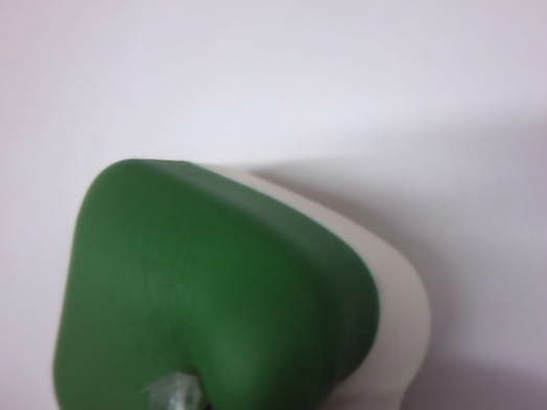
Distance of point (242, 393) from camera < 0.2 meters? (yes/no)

Yes

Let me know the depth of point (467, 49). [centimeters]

About 12.7 centimeters.

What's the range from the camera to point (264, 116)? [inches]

It's 6.8 inches away.

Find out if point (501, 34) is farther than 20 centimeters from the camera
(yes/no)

No

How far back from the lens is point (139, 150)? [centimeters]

Somewhere near 21.8 centimeters.

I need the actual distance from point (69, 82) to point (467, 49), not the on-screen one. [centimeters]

I'd say 20.2 centimeters.

